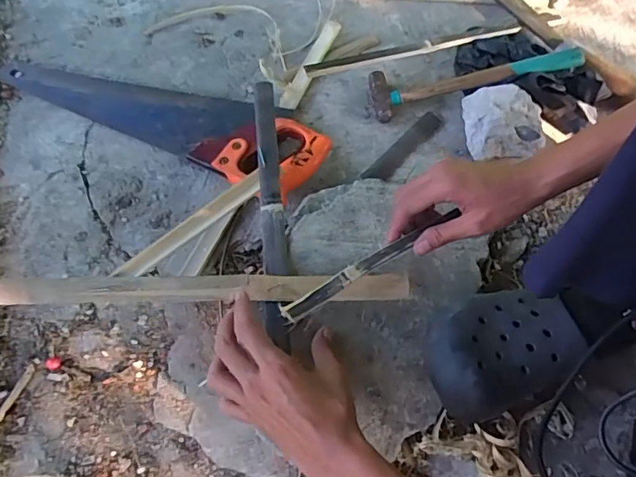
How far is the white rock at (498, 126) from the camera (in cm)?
64.6
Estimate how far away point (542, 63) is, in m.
0.662
